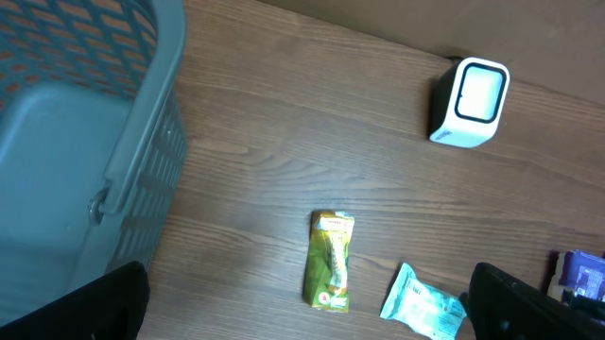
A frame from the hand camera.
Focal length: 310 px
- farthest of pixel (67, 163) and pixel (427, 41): Pixel (427, 41)
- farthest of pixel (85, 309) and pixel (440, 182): Pixel (440, 182)
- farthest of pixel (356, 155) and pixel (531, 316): Pixel (356, 155)
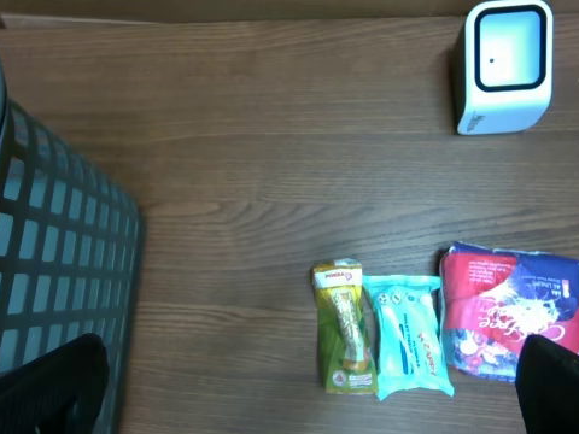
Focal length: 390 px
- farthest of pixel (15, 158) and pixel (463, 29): Pixel (463, 29)
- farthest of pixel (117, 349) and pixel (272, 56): Pixel (272, 56)
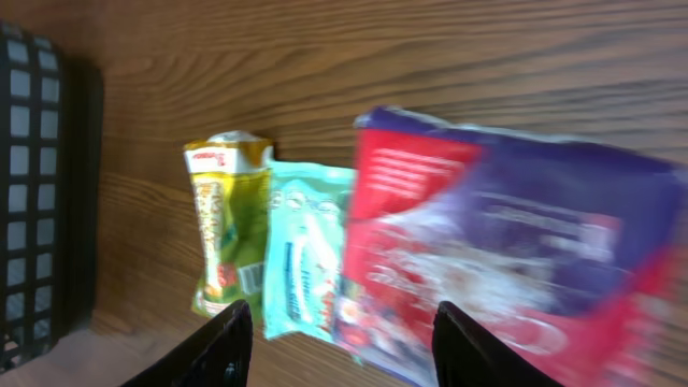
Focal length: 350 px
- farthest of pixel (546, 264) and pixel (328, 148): Pixel (328, 148)
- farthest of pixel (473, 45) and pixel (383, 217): Pixel (473, 45)
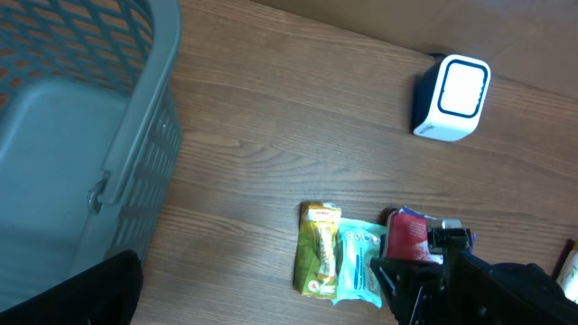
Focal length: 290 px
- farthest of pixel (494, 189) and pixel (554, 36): Pixel (494, 189)
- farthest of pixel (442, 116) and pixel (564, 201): Pixel (564, 201)
